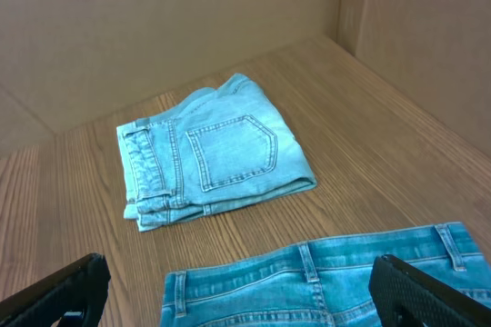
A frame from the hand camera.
Was the camera aimed too far right to have the waistband at (435, 241) centred?

No.

Suppose the image is mirrored across its horizontal midline. Is the waistband at (435, 241) then right or left of centre?

Right.

